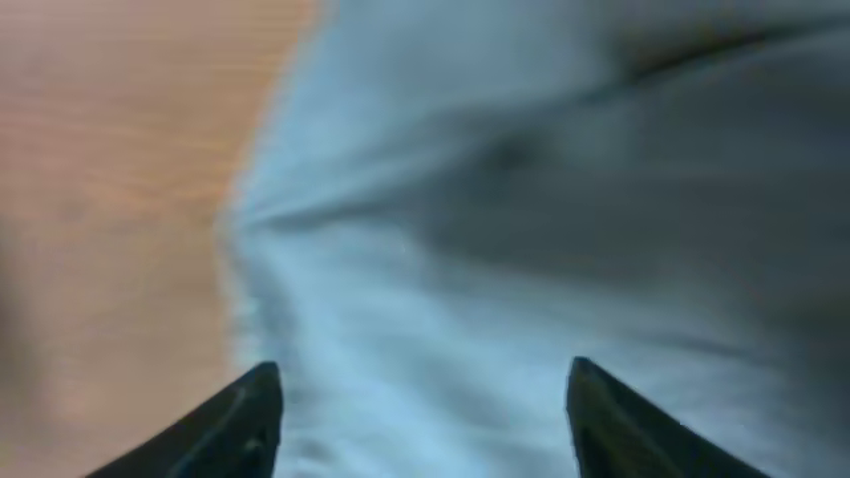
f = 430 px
**Question:** Distance of the grey cloth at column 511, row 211 from the gripper fingertips (centimeters)? Round it.
**Answer:** 12 centimetres.

